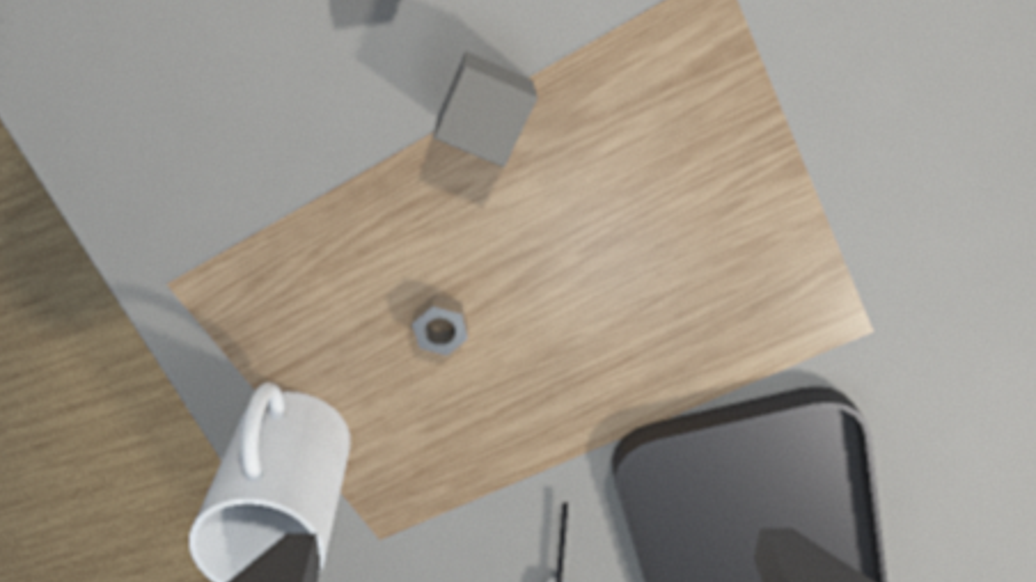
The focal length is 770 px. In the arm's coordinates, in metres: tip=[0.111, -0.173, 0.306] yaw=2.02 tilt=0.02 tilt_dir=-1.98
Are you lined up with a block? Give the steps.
Block: at (484, 108)
Spot straight below the gripper: (497, 117)
Gap right in the image ≈ -0.007 m
Gap up in the image ≈ 0.004 m
Image right, in the arm's axes = (cos(yaw), sin(yaw)) = (cos(2.02), sin(2.02)) = (-0.434, 0.901)
Image up, in the arm's axes = (-sin(yaw), cos(yaw)) = (-0.901, -0.434)
Move = gap right × image right + gap up × image up = -0.007 × (-0.434, 0.901) + 0.004 × (-0.901, -0.434) = (-0.001, -0.008) m
Goal = tip + move = (0.111, -0.173) + (-0.001, -0.008) = (0.110, -0.181) m
Distance to move = √((-0.001)² + (-0.008)²) = 0.008 m
Lined up (within 0.02 m)? 0.008 < 0.02, so yes
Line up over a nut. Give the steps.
Nut: at (436, 337)
Spot straight below the gripper: (497, 117)
Gap right in the image ≈ -0.040 m
Gap up in the image ≈ -0.155 m
Image right, in the arm's axes = (cos(yaw), sin(yaw)) = (cos(2.02), sin(2.02)) = (-0.434, 0.901)
Image up, in the arm's axes = (-sin(yaw), cos(yaw)) = (-0.901, -0.434)
Move = gap right × image right + gap up × image up = -0.040 × (-0.434, 0.901) + (-0.155) × (-0.901, -0.434) = (0.157, 0.031) m
Goal = tip + move = (0.111, -0.173) + (0.157, 0.031) = (0.268, -0.142) m
Distance to move = √(0.157² + 0.031²) = 0.160 m
Already lined up (within 0.02 m)? 0.160 ≥ 0.02, so no
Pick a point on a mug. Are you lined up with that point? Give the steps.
Mug: at (278, 477)
Spot straight below the gripper: (497, 117)
Gap right in the image ≈ -0.134 m
Gap up in the image ≈ -0.204 m
Image right, in the arm's axes = (cos(yaw), sin(yaw)) = (cos(2.02), sin(2.02)) = (-0.434, 0.901)
Image up, in the arm's axes = (-sin(yaw), cos(yaw)) = (-0.901, -0.434)
Move = gap right × image right + gap up × image up = -0.134 × (-0.434, 0.901) + (-0.204) × (-0.901, -0.434) = (0.242, -0.032) m
Goal = tip + move = (0.111, -0.173) + (0.242, -0.032) = (0.353, -0.205) m
Distance to move = √(0.242² + (-0.032)²) = 0.244 m
Lined up (within 0.02 m)? 0.244 ≥ 0.02, so no
